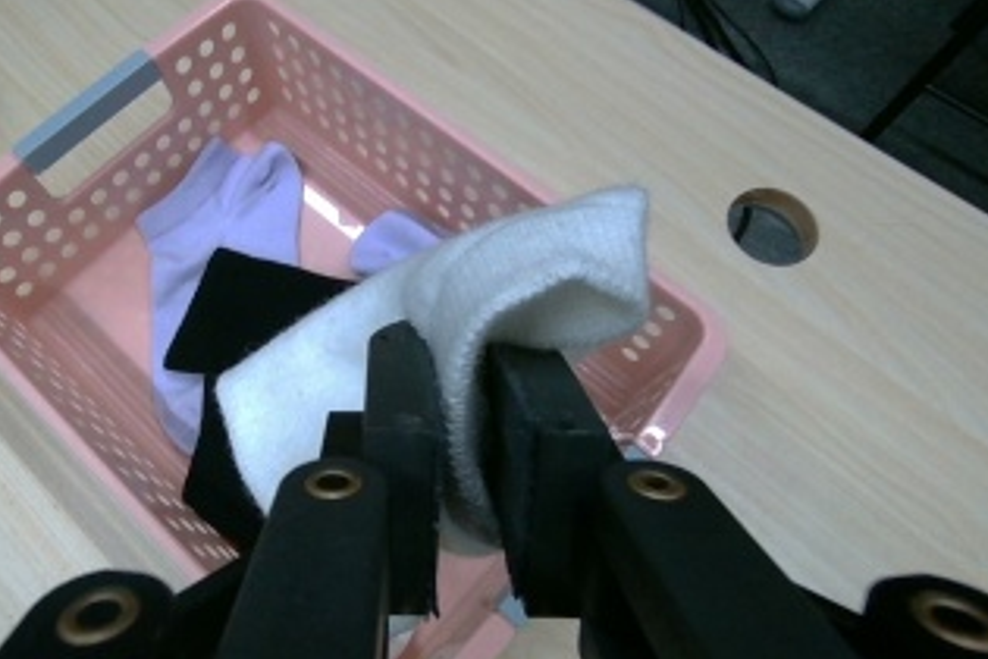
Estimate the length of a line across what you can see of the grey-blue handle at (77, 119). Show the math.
Real size ≈ 7.7 cm
Opposite edges: (25, 161), (153, 59)
Size in pixels = √((153 − 25)² + (161 − 59)²) = 164 px
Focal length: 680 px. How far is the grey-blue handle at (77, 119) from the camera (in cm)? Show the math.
Depth = focal length × real size ÷ size in pixels = 680 × 7.7 ÷ 164 = 31.9 cm
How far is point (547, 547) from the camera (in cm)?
7.9
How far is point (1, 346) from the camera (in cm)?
28.1
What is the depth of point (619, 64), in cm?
41.8
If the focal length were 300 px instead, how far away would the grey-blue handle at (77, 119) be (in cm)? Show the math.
Depth = focal length × real size ÷ size in pixels = 300 × 7.7 ÷ 164 = 14.1 cm
